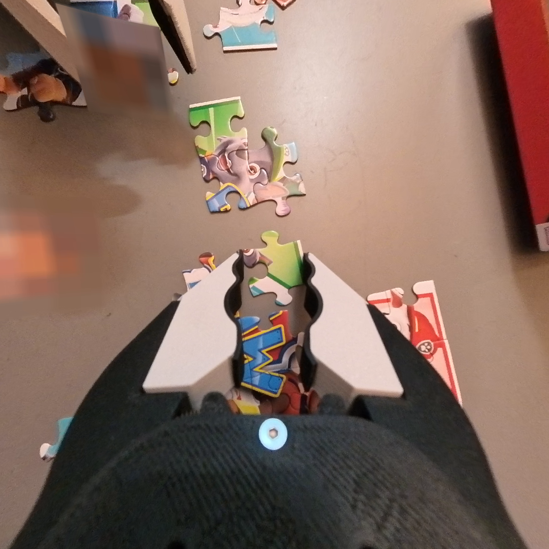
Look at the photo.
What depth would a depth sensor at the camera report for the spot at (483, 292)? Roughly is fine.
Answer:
15 cm
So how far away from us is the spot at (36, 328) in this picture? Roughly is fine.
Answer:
15 cm
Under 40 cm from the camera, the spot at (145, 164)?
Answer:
yes
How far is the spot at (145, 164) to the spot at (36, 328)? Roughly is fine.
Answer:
13 cm
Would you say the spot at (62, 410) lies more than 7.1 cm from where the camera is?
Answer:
yes
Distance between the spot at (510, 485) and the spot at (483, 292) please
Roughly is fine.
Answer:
12 cm
